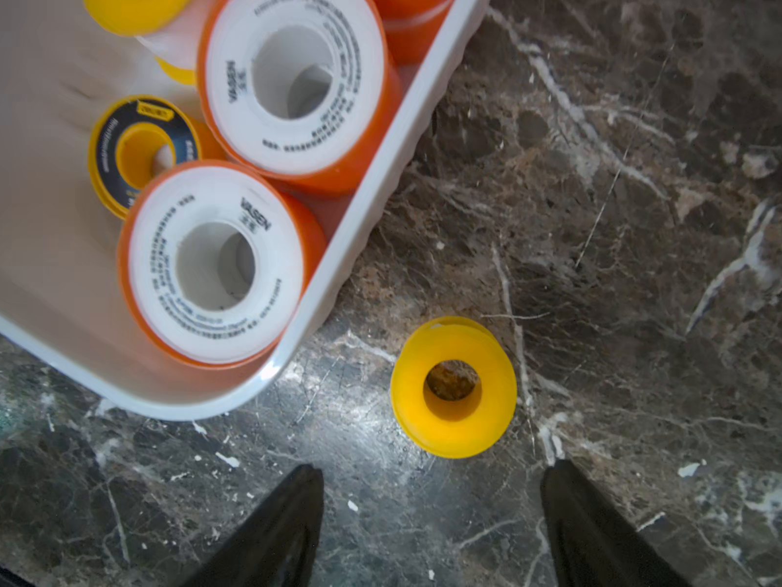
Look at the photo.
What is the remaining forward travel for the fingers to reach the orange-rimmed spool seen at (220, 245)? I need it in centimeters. 5.9
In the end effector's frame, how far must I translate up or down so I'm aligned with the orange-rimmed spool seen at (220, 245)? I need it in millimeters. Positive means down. -45
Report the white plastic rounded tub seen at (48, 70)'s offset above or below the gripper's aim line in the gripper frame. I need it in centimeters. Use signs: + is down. -10.4
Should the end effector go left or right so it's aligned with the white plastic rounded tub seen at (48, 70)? left
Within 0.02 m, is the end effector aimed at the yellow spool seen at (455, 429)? no
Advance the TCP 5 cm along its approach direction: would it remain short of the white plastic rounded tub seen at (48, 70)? yes
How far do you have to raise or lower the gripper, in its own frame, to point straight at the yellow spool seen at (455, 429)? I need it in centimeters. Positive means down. 3.2
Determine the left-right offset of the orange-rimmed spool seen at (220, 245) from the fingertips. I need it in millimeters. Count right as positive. -84
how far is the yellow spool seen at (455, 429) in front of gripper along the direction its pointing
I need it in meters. 0.046
